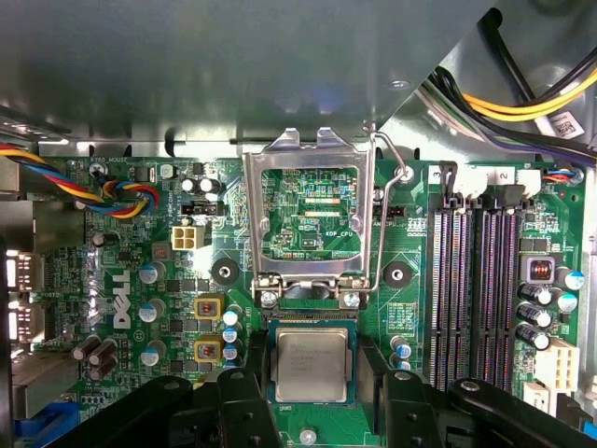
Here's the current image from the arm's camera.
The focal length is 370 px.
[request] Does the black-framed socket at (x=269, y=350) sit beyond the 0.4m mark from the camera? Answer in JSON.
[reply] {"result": false}
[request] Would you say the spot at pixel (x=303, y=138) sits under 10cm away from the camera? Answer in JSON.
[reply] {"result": false}
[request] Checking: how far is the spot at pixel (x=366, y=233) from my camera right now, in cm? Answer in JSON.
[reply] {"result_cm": 14.5}
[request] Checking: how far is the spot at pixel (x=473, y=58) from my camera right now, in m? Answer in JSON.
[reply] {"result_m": 0.165}
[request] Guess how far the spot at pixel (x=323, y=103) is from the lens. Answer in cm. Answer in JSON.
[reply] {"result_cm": 10.6}
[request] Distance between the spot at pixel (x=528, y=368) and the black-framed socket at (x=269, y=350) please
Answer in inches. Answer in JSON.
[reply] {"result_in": 4.5}
